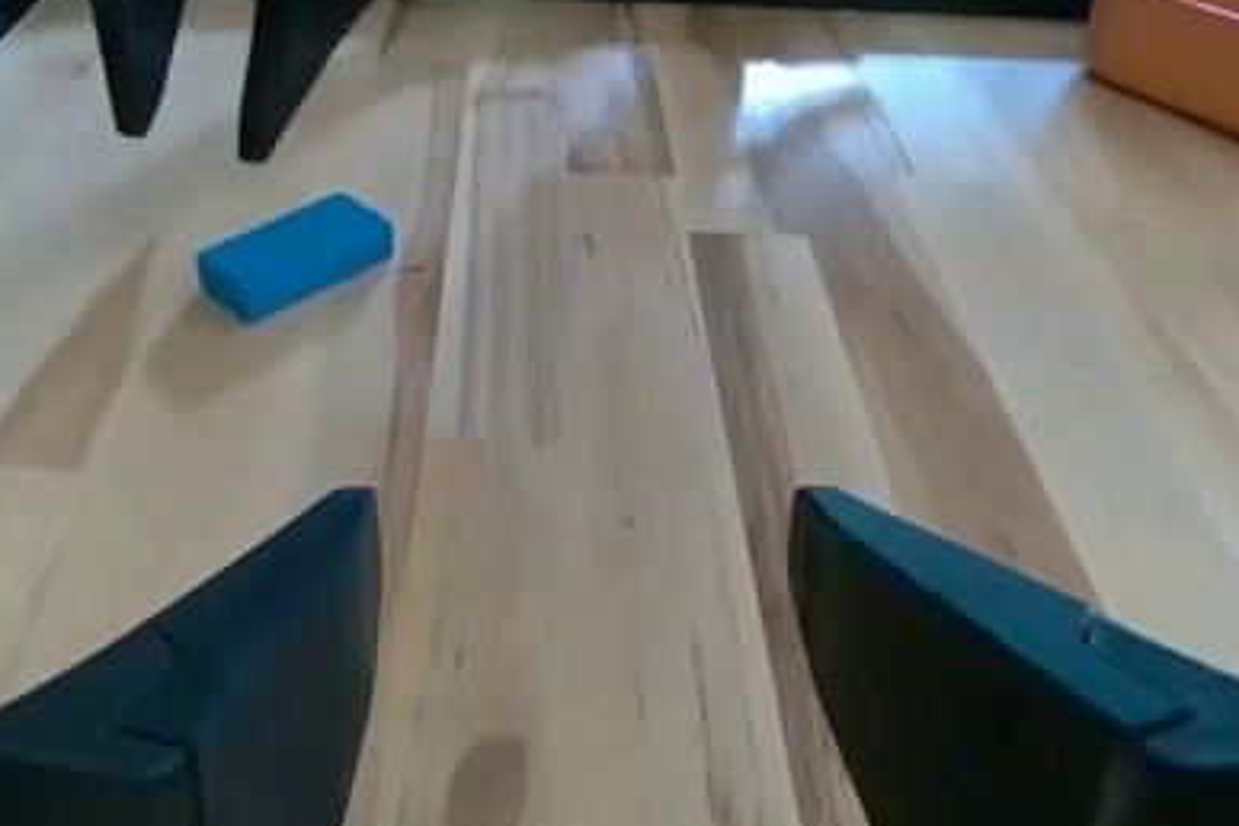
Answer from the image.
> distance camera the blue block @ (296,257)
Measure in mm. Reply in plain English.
Looking through the camera, the blue block @ (296,257) is about 344 millimeters away.
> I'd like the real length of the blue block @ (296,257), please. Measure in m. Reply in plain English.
The estimated length of the blue block @ (296,257) is 0.07 meters.
